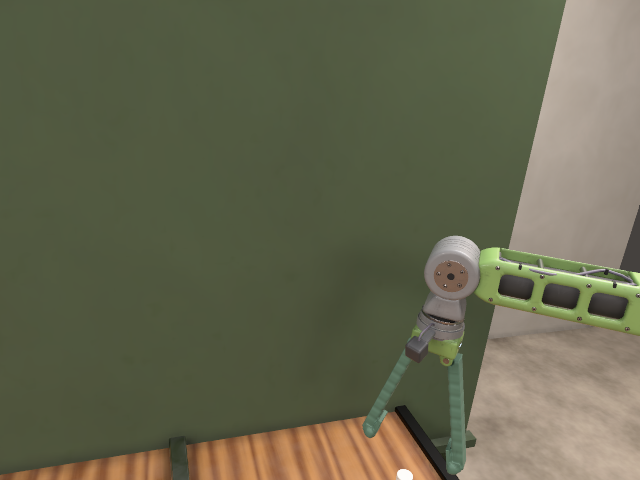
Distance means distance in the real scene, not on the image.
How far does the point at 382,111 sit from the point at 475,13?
0.954 feet

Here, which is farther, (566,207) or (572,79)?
(566,207)

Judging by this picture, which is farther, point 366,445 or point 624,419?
point 624,419

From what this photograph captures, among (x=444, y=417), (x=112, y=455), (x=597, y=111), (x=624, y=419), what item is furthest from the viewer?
(x=597, y=111)

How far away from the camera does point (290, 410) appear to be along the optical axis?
1301mm

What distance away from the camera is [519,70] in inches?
45.69

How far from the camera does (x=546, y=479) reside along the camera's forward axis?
2266 mm

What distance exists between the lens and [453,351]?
2.349 ft

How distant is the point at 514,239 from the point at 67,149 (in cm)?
284.8

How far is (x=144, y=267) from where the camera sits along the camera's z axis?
1.042 m

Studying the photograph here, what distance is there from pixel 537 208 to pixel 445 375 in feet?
6.835

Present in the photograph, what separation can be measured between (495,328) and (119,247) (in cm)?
295.6

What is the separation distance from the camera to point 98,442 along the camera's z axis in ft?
3.785

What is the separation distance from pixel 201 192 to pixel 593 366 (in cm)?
311.5

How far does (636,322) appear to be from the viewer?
2.018 feet

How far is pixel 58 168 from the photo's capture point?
3.031 feet

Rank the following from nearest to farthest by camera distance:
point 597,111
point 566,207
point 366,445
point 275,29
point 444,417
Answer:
point 275,29
point 366,445
point 444,417
point 597,111
point 566,207

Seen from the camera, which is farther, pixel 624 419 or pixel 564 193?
pixel 564 193

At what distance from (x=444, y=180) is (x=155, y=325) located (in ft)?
2.469

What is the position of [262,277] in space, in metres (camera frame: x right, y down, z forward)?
(-0.132, 0.086, 1.138)

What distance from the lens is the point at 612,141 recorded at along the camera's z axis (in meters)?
3.155

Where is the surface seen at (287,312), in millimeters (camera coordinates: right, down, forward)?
(-78, 175, 1192)

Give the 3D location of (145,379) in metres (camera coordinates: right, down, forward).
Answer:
(-0.400, 0.320, 1.135)
